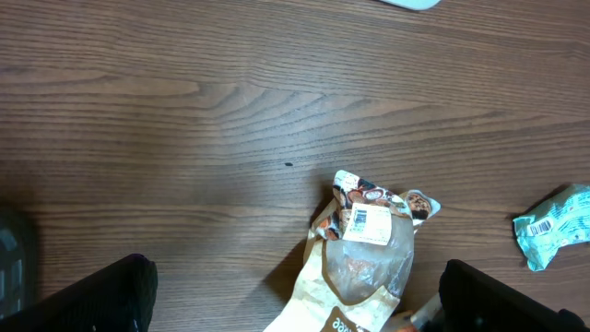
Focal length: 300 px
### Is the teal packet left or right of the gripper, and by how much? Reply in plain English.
It comes to 328 millimetres right.

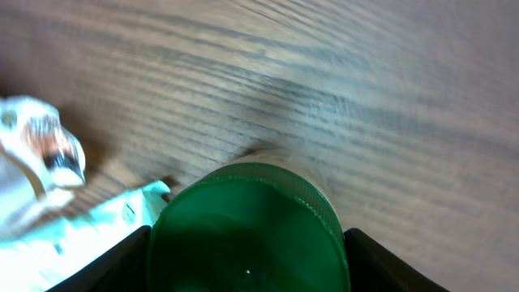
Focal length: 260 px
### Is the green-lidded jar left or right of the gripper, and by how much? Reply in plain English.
It comes to 2 millimetres left.

